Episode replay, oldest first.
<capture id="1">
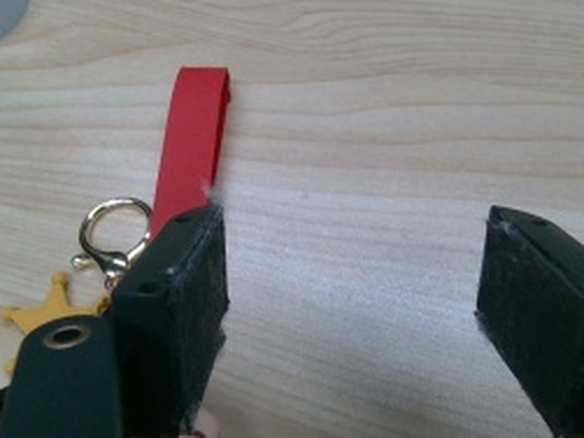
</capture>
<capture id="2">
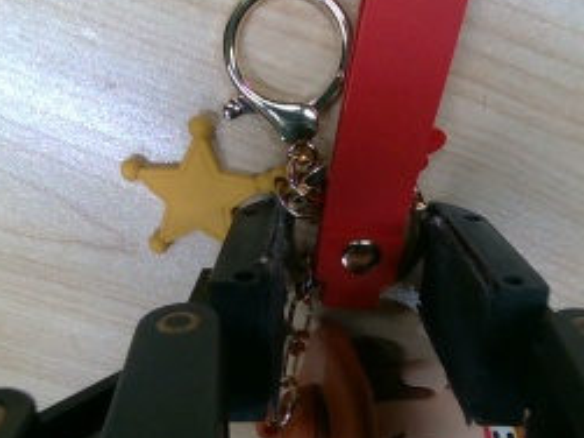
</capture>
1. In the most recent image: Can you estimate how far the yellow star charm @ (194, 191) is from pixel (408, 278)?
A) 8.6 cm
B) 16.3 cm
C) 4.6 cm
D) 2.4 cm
C
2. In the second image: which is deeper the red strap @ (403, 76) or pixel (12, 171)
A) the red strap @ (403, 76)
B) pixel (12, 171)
B
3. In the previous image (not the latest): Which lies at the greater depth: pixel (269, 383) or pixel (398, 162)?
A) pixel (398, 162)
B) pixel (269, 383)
A
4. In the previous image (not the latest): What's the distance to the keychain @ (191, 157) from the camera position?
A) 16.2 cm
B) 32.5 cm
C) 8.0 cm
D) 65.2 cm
A
